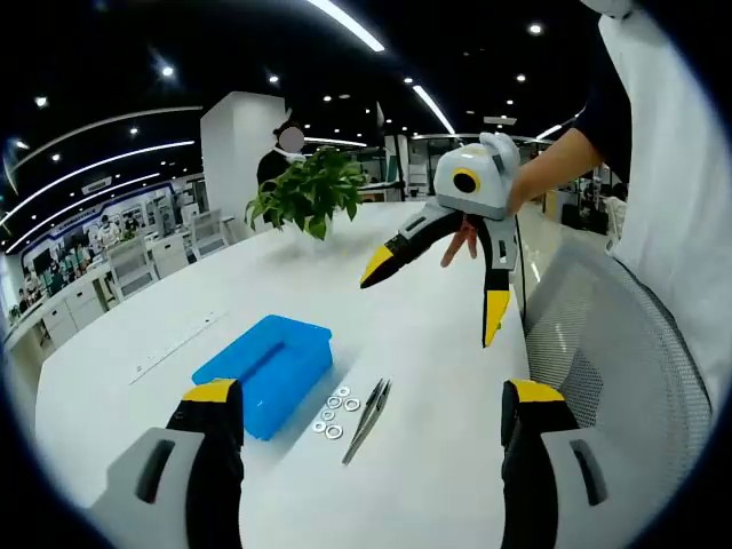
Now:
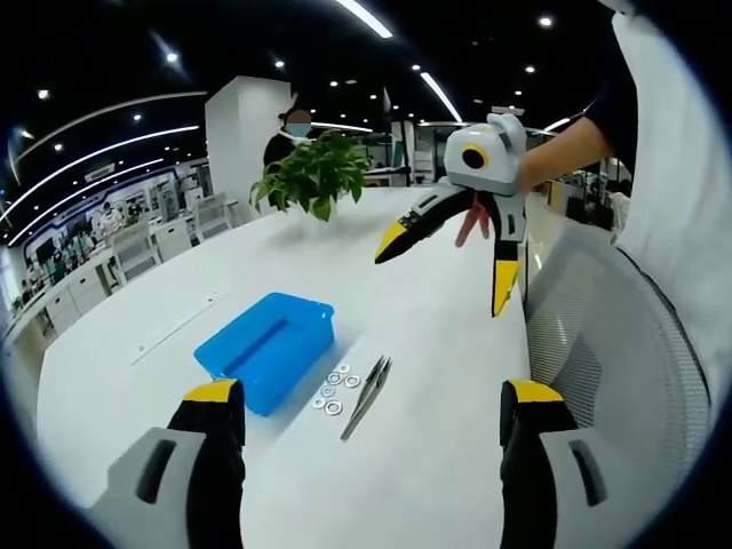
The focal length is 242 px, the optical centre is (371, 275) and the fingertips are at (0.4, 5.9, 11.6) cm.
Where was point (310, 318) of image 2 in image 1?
[308, 341]
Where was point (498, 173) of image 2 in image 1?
[489, 197]
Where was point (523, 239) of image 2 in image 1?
[515, 261]
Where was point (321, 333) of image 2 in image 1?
[320, 356]
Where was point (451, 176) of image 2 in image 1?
[441, 199]
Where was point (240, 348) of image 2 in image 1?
[238, 371]
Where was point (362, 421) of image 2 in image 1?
[363, 445]
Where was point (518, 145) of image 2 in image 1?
[511, 167]
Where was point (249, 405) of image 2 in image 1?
[249, 429]
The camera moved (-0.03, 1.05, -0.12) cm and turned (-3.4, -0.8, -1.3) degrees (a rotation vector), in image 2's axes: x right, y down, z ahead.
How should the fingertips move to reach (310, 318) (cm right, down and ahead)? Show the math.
Match in image 1: (308, 341)
Lens distortion: small
Corrected for the turn = (308, 341) rotated by (3.4, 0.8, 1.3) degrees = (311, 324)
Parallax in y = 324 - 318 = 6 px, too small to triangulate
Depth ≈ 33.3 cm
Right of the camera ≈ -8.6 cm
Down from the camera ≈ 6.1 cm
Offset = (right, down, depth) - fingertips = (-8.6, 6.1, 33.3) - (0.4, 5.9, 11.6) = (-9.0, 0.2, 21.7) cm
If I closed now, would that point be between the fingertips? no
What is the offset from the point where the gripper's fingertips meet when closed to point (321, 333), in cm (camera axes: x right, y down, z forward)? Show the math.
Match in image 1: (320, 356)
Lens distortion: small
Corrected for the turn = (320, 356) rotated by (3.4, 0.8, 1.3) degrees = (323, 339)
Parallax in y = 339 - 333 = 6 px, too small to triangulate
Depth ≈ 29.5 cm
Right of the camera ≈ -6.2 cm
Down from the camera ≈ 7.3 cm
Offset = (right, down, depth) - fingertips = (-6.2, 7.3, 29.5) - (0.4, 5.9, 11.6) = (-6.6, 1.4, 17.9) cm
If I closed now, would that point be between the fingertips? no
